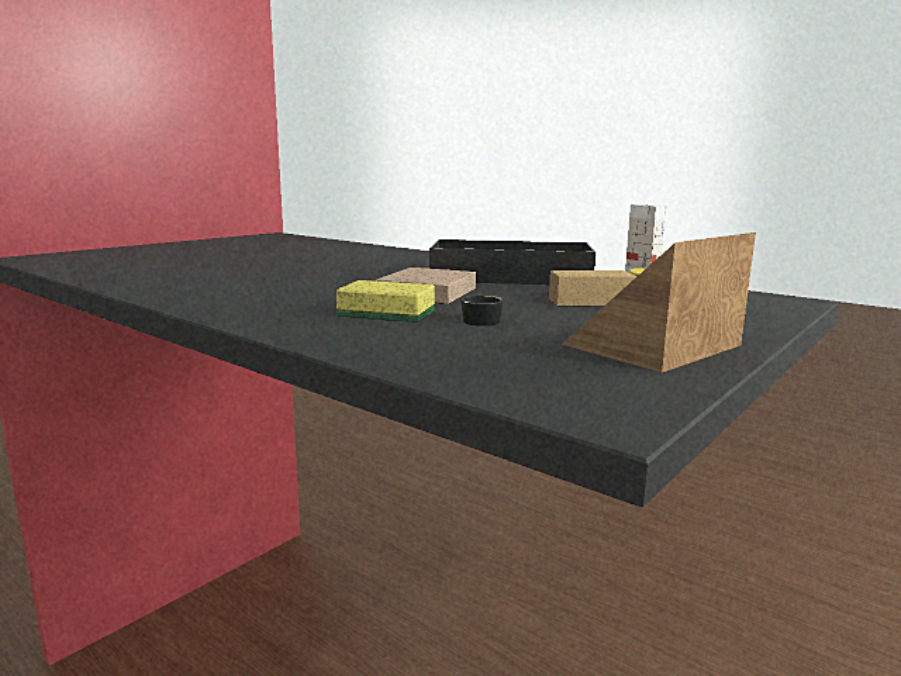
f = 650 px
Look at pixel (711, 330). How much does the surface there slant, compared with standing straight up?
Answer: 0°.
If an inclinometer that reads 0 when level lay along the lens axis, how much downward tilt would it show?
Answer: 15°.
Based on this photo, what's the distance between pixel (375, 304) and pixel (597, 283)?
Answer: 25 cm.
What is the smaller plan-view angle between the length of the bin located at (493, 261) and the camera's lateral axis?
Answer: 5°.
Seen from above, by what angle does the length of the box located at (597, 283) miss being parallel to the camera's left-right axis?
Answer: 6°.
